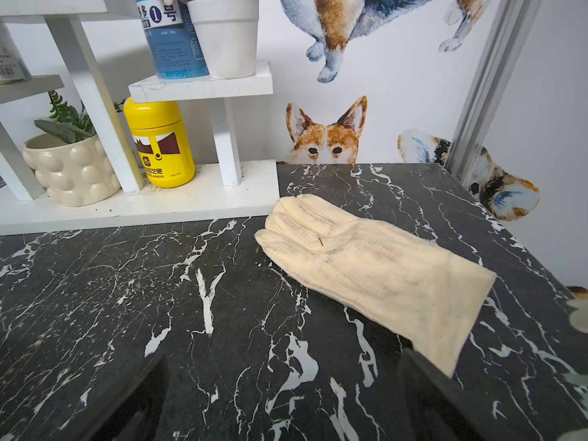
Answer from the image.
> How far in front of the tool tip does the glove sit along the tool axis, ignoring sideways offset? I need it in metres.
about 0.140m
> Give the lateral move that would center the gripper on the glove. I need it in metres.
0.101m right
